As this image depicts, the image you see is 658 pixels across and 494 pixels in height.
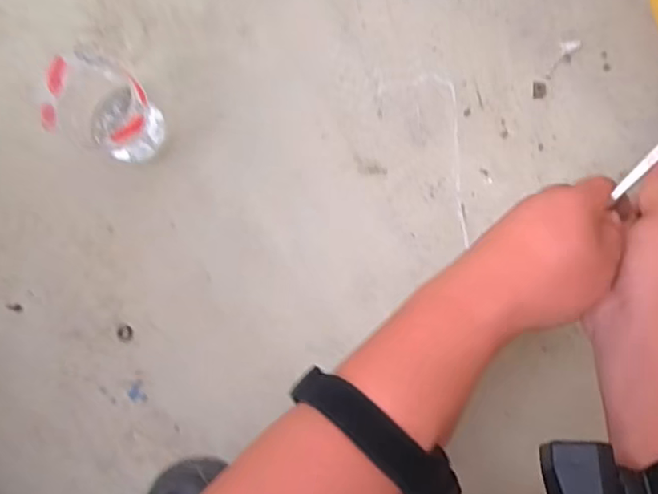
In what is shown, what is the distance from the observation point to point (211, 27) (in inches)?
23.73

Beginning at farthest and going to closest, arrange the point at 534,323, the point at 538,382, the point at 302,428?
1. the point at 538,382
2. the point at 534,323
3. the point at 302,428

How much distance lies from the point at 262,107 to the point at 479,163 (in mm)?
240

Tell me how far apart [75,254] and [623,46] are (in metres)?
0.627

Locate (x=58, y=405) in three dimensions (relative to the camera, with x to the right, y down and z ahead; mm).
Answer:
(-295, 173, 617)

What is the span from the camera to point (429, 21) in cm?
59.6

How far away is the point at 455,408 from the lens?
0.273 metres

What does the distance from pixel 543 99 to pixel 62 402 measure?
615 millimetres

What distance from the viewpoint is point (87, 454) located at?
59.6cm

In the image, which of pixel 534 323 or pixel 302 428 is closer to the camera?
pixel 302 428

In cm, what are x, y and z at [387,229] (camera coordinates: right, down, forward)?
(6.2, -1.8, 59.3)

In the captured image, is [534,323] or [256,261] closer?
[534,323]

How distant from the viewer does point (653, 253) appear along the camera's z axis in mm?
335

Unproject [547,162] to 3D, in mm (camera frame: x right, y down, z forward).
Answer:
(230, -89, 587)

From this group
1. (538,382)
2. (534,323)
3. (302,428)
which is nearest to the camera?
(302,428)

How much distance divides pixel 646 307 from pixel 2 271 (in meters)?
0.594

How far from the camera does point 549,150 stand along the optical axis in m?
0.588

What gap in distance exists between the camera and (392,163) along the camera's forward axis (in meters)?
0.594

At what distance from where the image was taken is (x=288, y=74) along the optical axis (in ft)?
1.956

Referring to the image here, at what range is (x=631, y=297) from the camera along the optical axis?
33.4cm

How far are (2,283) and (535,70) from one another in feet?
2.009

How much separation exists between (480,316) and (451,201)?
1.072 feet

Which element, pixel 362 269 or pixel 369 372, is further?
pixel 362 269
